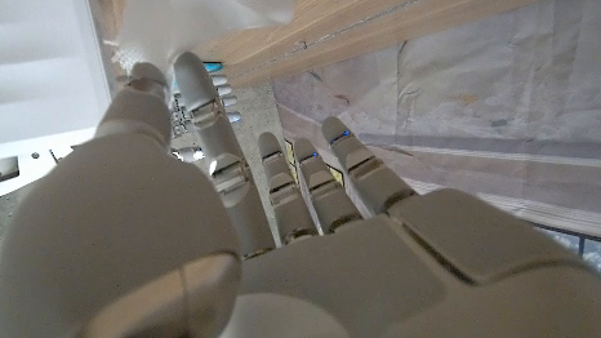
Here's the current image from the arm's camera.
### Tell me how far into the scene the spot at pixel (x=561, y=1) sits, measured from the camera. (in centimeters) A rough figure will do.
44 cm

### Depth of the spot at pixel (x=315, y=34) from the viewer (centimeters)? A rough figure will do.
38 cm

### Quick one: the spot at pixel (x=410, y=25) nearer the lens than the spot at pixel (x=373, y=93)?
yes

